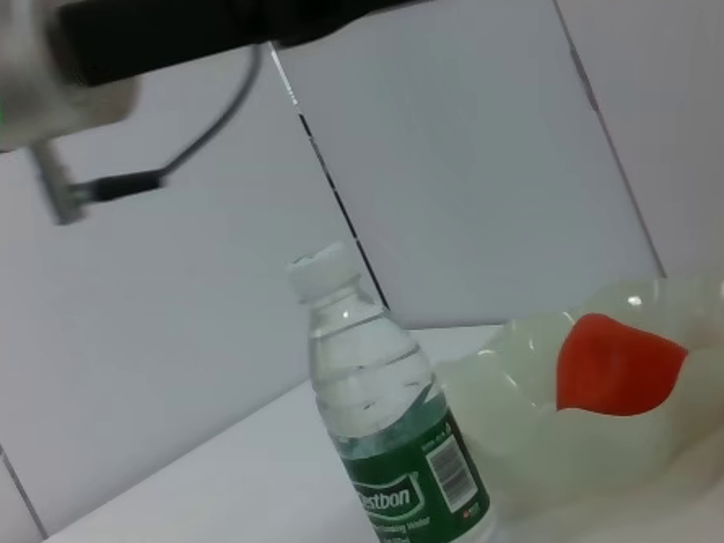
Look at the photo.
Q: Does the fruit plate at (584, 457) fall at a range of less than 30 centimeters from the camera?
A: no
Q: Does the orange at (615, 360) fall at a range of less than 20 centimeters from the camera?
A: no
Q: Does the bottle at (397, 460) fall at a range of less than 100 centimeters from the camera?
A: yes
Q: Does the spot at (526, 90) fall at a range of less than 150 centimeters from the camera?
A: yes
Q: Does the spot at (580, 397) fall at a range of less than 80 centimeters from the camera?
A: yes
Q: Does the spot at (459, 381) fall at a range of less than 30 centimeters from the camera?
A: no
